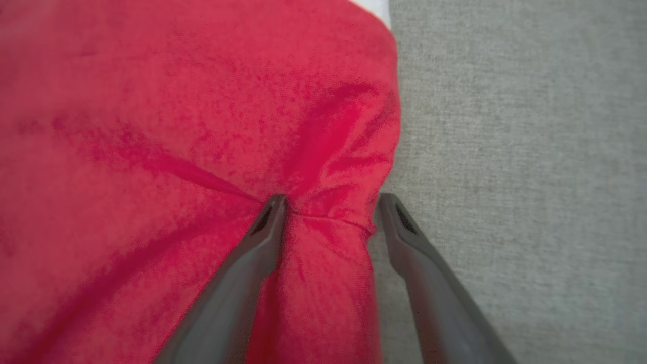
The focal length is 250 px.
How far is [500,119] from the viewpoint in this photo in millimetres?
98

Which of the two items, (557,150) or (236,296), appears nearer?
(236,296)

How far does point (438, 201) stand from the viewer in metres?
0.094

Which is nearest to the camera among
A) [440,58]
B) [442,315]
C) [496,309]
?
[442,315]

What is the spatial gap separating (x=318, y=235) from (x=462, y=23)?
114 millimetres

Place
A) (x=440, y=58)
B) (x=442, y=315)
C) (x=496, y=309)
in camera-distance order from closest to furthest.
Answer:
(x=442, y=315) < (x=496, y=309) < (x=440, y=58)

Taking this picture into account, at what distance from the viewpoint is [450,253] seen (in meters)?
0.090

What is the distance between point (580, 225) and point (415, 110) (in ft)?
0.243

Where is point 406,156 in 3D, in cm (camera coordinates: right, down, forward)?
(3.4, -1.0, 9.9)

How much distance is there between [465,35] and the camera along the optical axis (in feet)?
0.354

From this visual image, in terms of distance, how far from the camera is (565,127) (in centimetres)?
9.5

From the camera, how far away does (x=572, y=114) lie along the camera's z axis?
96mm

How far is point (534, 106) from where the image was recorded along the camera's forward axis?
98mm

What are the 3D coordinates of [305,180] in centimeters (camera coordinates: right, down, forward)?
(-0.6, 0.0, 10.1)

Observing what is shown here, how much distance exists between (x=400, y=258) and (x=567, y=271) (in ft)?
0.206

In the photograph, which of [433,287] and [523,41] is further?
[523,41]

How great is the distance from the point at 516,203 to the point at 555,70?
0.062m

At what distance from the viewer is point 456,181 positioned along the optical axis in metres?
0.095

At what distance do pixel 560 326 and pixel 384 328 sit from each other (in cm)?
6.1

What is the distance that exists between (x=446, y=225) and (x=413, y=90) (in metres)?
0.057

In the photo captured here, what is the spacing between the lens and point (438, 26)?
110mm

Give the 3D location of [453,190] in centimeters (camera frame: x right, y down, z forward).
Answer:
(5.1, 0.3, 9.4)

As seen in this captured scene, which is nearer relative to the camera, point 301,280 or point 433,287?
point 433,287
